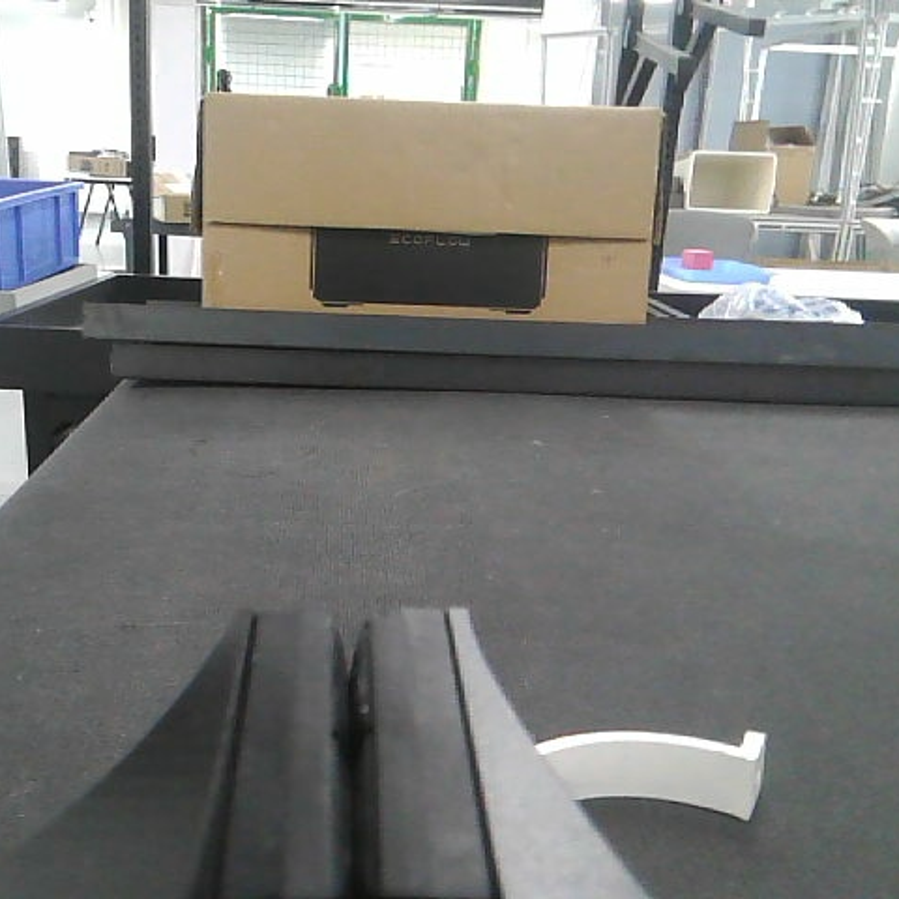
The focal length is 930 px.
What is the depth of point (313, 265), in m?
0.940
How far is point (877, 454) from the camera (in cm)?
80.6
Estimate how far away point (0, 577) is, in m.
0.536
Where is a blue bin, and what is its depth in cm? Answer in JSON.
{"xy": [10, 225], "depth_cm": 151.2}
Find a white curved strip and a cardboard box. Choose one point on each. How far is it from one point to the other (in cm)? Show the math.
White curved strip: at (714, 776), depth ~ 35.7 cm
Cardboard box: at (351, 206), depth ~ 92.8 cm
Gap in the image plane ~ 36.5 cm
Depth gap = 92.8 - 35.7 = 57.1 cm
Total distance = sqrt(gap in the image plane**2 + depth gap**2) = sqrt(36.5**2 + 57.1**2) = 67.8 cm
